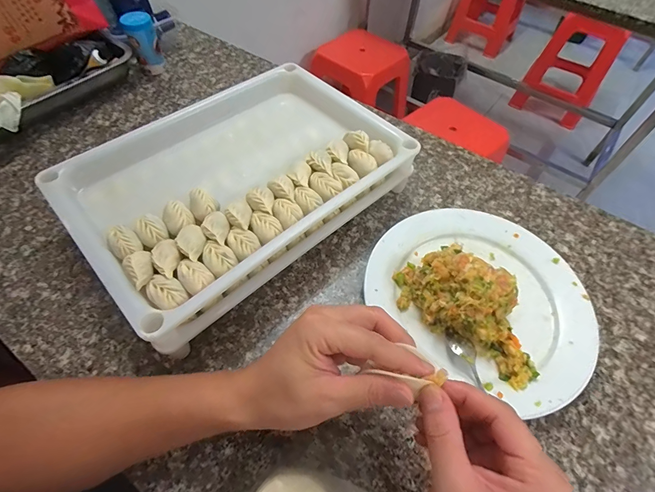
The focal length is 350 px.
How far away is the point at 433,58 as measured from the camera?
166.9cm

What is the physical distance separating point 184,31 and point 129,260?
2.091 ft

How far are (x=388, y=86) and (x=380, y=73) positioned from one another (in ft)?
1.557

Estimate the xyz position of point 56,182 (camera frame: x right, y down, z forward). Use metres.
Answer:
(-0.310, -0.073, 0.399)

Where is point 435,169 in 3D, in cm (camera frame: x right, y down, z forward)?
(16.7, -11.7, 54.0)

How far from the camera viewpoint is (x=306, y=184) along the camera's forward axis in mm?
404

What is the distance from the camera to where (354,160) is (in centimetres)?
43.4

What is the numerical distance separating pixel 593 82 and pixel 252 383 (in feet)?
7.093

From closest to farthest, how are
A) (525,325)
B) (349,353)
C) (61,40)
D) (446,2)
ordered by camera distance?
(349,353) → (525,325) → (61,40) → (446,2)

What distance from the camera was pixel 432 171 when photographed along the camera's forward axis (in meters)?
0.537

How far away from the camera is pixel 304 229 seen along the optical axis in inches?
14.31

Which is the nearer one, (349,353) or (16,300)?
(349,353)

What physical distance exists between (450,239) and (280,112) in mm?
303

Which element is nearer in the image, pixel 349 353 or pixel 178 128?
pixel 349 353

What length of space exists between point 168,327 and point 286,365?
12.1 cm

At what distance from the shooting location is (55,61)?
0.558 metres

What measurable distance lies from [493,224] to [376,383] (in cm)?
30.2

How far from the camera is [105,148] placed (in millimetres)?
431

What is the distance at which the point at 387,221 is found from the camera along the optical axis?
480mm

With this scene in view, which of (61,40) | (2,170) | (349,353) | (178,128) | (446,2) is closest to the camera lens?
(349,353)

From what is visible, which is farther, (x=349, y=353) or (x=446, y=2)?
(x=446, y=2)

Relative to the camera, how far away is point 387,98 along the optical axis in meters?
1.601

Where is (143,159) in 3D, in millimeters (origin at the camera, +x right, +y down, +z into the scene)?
(-240, -112, 454)
